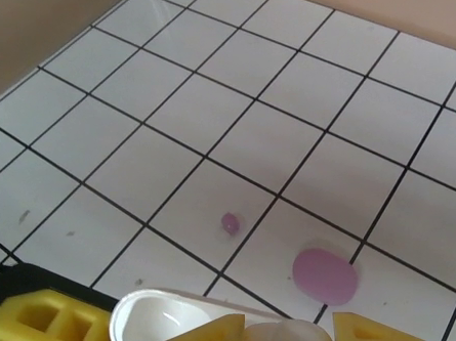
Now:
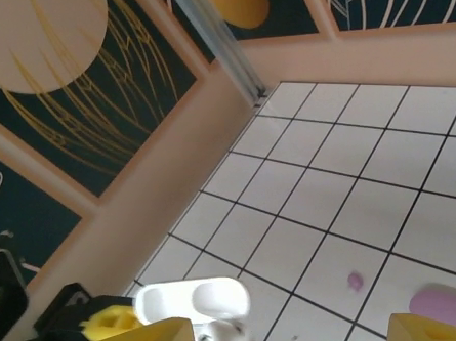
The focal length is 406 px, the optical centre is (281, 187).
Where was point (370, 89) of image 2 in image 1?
[288, 0]
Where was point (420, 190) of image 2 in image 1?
[325, 131]
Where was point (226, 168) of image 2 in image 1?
[84, 47]
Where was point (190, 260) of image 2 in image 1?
[6, 157]
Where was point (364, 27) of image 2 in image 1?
out of view
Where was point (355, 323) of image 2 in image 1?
[221, 273]
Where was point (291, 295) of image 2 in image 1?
[144, 227]
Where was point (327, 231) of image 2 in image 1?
[205, 156]
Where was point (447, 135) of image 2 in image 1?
[366, 76]
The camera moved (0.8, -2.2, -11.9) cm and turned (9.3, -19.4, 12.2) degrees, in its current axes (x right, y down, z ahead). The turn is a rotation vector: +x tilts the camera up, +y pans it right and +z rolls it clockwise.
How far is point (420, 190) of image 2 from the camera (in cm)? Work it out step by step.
Same point in image 1: (325, 131)
Lens distortion: small
Without the rotation = (325, 131) rotated by (-9.3, 19.4, -12.2) degrees = (466, 171)
Parallax in x = 466 - 420 = 46 px
Pixels from centre = 466 - 281 = 185 px
Depth = (focal length · move right - pixels from centre · move ahead) / parallax = (406 · 0.8 - 185 · (-11.9)) / 46 = (324.8 - (-2201.5)) / 46 = 2526.3 / 46 = 54.9 cm
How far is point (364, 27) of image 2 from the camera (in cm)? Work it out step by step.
Same point in image 1: out of view, so can't triangulate
Depth by eye ≈ 64.1 cm
